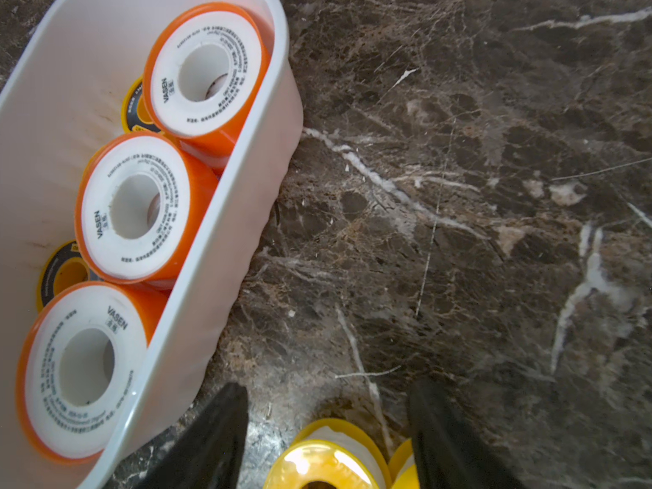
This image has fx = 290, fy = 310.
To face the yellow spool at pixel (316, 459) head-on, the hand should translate 0.2 inches to the left and 2.1 inches down.
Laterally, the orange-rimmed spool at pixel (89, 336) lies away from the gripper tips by 4.5 inches to the left.
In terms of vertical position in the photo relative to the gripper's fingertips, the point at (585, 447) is further down.
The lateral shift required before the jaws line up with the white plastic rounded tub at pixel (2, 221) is 7.9 inches to the left.
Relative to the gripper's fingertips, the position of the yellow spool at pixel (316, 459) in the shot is lower.
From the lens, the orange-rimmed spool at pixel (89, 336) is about 5.4 inches away.
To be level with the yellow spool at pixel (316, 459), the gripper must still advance 0.3 inches.
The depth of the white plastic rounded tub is 6.9 inches.
